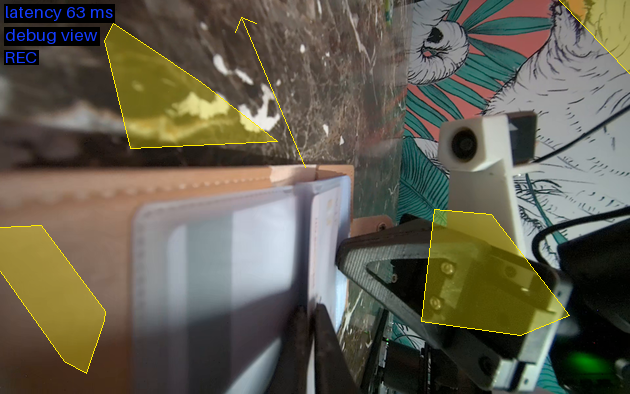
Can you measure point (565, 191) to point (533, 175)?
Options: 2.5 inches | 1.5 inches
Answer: 2.5 inches
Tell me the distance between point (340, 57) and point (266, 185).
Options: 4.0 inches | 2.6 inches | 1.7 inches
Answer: 4.0 inches
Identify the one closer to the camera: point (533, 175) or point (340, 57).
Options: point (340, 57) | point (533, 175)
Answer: point (340, 57)
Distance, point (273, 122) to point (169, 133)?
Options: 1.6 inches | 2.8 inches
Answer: 1.6 inches
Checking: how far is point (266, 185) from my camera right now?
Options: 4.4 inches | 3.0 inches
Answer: 3.0 inches
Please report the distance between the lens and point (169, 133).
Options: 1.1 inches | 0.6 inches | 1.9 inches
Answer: 1.9 inches
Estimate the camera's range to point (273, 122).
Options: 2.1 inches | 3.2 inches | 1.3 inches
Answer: 3.2 inches
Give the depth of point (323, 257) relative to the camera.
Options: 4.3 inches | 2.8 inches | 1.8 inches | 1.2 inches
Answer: 4.3 inches
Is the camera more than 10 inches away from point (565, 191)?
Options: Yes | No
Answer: Yes
